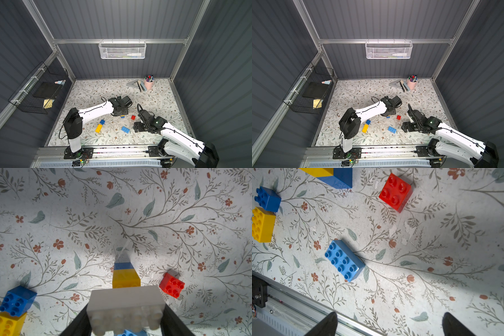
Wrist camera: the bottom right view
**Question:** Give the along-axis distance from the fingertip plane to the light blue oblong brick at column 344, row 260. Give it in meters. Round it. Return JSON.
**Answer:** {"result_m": 0.09}

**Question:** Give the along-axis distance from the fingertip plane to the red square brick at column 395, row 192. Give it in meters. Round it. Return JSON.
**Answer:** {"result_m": 0.10}

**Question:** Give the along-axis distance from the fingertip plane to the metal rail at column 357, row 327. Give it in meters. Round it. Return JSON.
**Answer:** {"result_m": 0.07}

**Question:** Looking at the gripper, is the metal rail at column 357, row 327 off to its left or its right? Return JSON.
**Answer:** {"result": "left"}

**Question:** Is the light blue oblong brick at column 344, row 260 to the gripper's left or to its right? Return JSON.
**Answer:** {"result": "left"}

